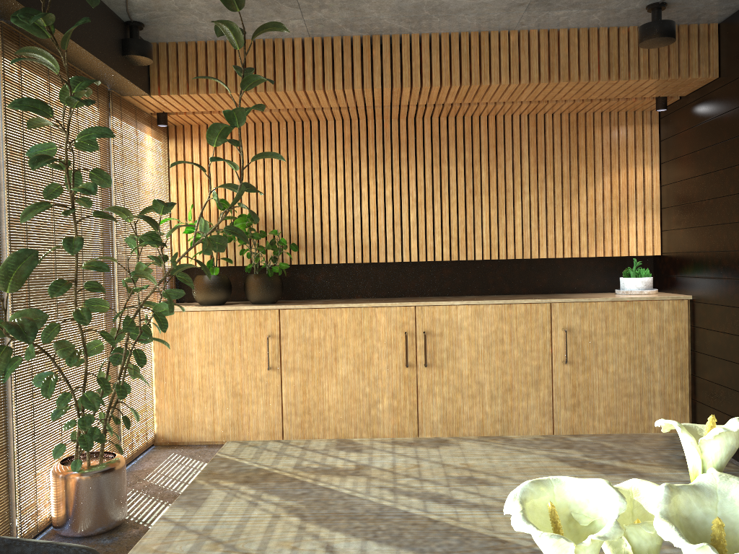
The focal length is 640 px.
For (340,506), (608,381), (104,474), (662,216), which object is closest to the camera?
(340,506)

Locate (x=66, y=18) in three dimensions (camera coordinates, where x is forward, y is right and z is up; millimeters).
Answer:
(3912, -1855, 1581)

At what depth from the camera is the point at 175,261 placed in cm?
376

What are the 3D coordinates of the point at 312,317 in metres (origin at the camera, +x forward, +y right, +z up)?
(5.82, -0.52, -0.36)

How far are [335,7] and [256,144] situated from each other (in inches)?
81.4

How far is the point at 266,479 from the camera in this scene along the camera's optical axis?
83.3 inches

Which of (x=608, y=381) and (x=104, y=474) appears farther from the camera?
(x=608, y=381)

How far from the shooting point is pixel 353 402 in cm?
582

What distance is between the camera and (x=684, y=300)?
573 cm

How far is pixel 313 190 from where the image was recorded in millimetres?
6394

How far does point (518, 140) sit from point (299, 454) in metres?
4.77

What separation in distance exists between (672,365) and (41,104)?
17.4ft

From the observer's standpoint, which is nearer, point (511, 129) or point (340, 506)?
point (340, 506)

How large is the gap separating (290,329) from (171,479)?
1.62 m

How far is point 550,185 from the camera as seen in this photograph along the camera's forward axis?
634 centimetres

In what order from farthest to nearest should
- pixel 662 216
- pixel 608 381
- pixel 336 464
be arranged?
pixel 662 216 → pixel 608 381 → pixel 336 464

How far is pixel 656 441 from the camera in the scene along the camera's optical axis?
244 cm

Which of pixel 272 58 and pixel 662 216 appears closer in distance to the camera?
pixel 272 58

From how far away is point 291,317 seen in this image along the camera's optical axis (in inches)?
229

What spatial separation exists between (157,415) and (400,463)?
4207 millimetres

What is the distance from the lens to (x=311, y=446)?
249 cm

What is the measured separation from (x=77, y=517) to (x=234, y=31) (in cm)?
303

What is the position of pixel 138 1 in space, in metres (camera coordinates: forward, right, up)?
(4.45, -1.60, 1.92)
